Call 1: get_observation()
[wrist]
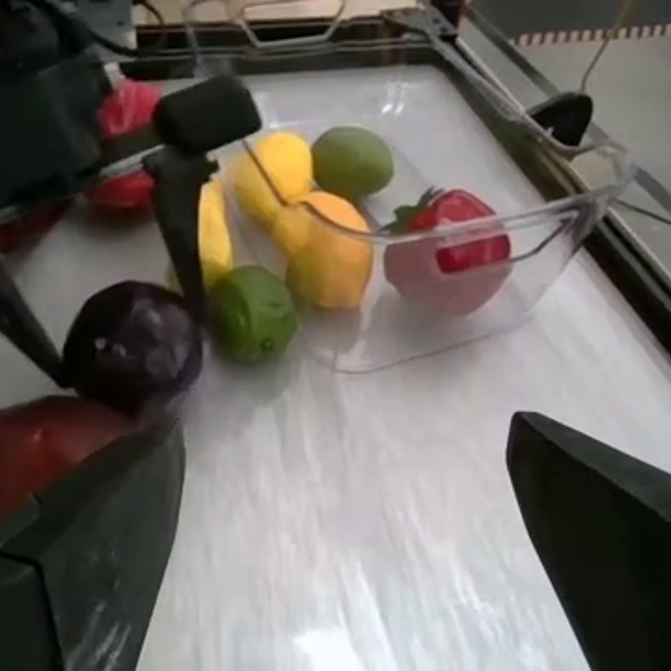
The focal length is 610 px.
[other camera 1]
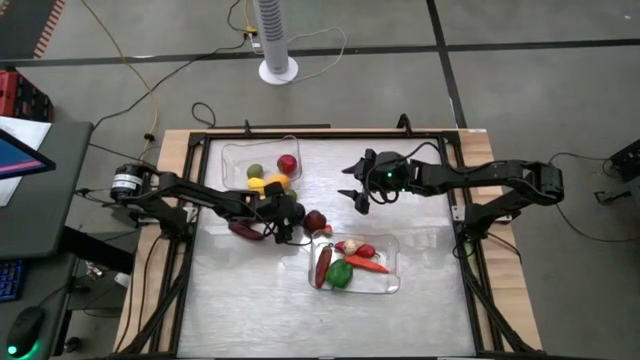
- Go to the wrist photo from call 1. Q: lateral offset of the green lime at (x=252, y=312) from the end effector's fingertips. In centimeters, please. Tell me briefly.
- Maybe 3 centimeters to the left.
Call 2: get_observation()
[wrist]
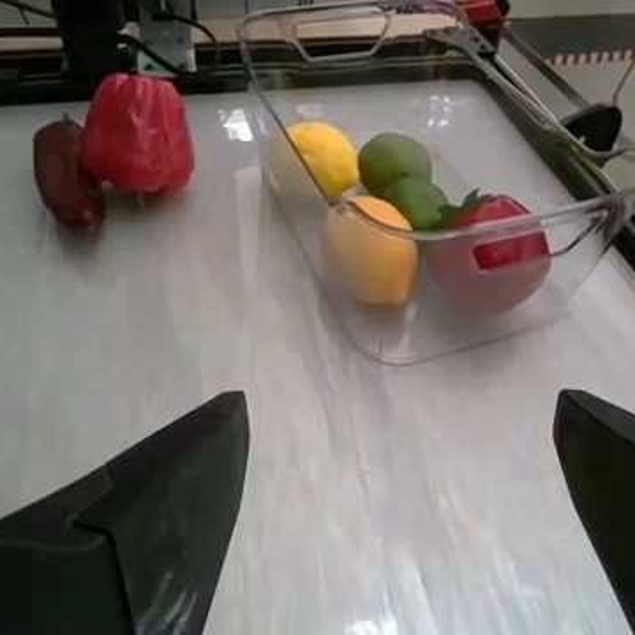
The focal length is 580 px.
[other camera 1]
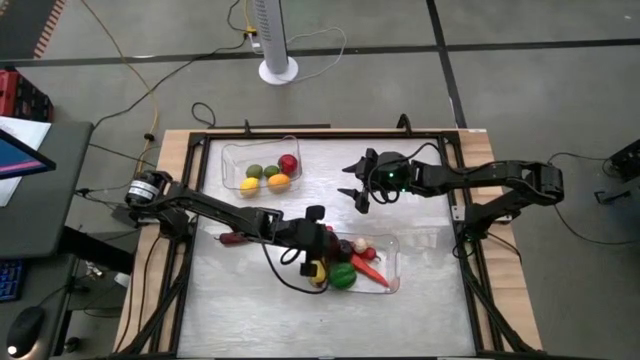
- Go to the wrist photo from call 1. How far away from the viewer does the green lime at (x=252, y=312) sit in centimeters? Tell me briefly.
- Maybe 31 centimeters.
